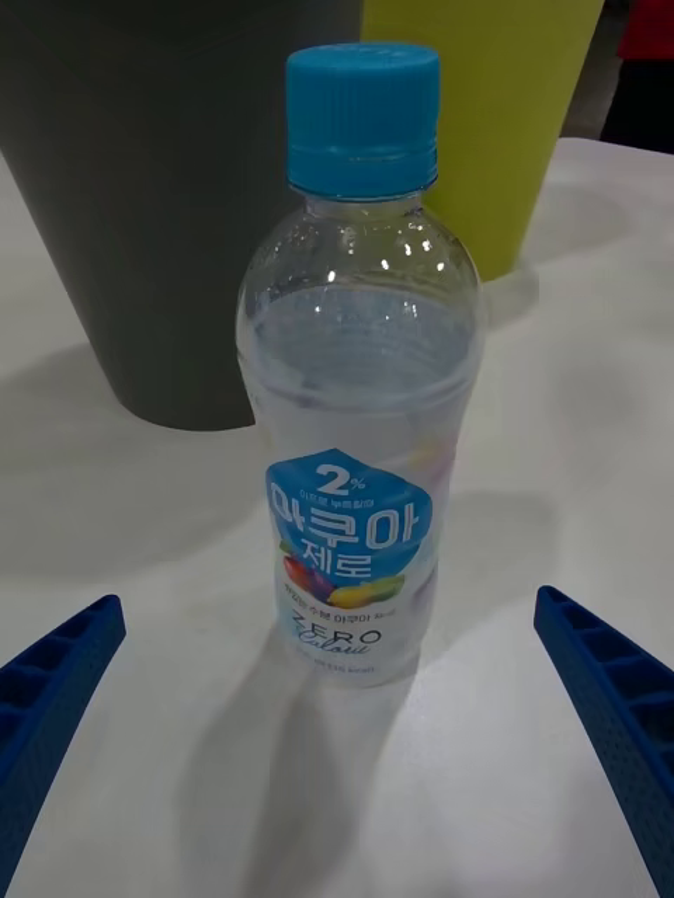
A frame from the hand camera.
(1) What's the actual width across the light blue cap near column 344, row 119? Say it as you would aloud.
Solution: one inch
